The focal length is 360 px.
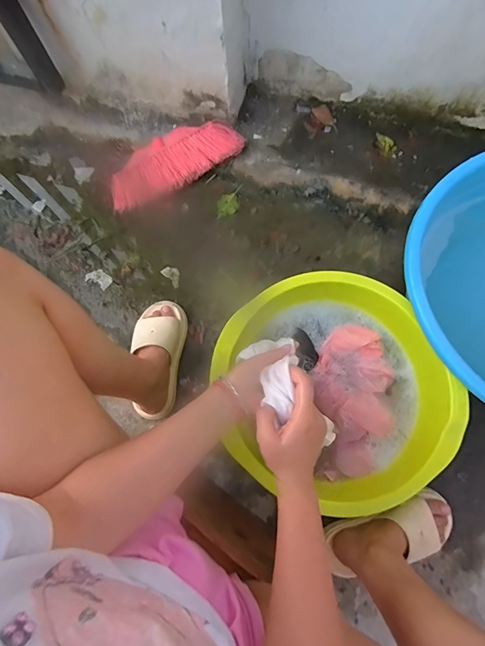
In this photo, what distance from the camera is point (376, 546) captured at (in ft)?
1.84

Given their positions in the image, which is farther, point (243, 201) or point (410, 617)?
point (243, 201)

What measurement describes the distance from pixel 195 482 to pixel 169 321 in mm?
306

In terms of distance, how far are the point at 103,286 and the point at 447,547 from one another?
0.88 meters

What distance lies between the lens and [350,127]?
88.7 centimetres

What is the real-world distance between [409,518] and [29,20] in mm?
1209

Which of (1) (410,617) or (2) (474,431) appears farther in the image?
(2) (474,431)

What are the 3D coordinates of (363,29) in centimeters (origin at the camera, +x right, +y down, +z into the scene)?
(24.7, -59.8, 73.8)

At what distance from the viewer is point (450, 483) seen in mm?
713

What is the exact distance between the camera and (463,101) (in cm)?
79.8

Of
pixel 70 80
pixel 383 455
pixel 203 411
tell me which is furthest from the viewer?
pixel 70 80

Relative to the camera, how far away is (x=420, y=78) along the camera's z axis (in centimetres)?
78.5

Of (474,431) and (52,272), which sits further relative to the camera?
(52,272)

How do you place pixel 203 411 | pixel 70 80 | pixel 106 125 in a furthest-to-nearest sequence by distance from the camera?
pixel 106 125 → pixel 70 80 → pixel 203 411

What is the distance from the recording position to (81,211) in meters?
0.89

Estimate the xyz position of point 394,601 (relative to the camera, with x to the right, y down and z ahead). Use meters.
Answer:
(0.203, 0.372, 0.485)

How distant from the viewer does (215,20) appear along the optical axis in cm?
66.5

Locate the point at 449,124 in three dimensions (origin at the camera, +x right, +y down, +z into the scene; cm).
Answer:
(49.2, -47.1, 86.0)

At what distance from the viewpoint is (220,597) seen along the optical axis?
1.233 feet

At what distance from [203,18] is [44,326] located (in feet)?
2.11

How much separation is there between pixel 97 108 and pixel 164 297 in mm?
546

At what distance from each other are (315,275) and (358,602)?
59.4 centimetres

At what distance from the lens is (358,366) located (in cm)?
69.0
